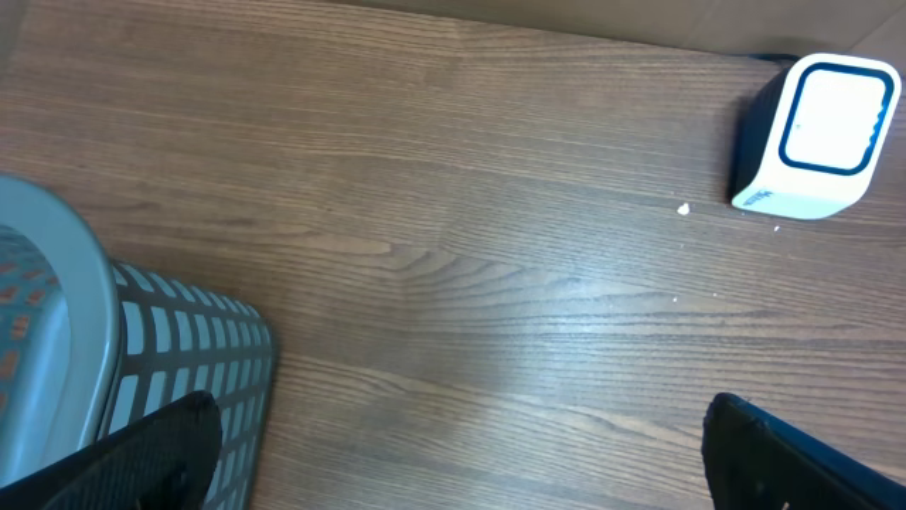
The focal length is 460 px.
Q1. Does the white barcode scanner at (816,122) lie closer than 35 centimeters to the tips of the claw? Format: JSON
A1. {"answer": false}

